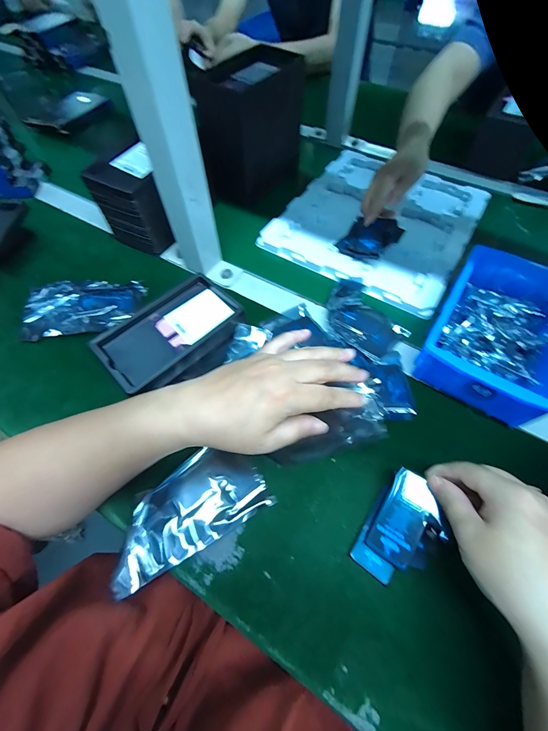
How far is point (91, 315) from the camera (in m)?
0.37
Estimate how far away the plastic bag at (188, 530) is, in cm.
27.7
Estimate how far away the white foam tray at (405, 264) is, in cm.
48.9
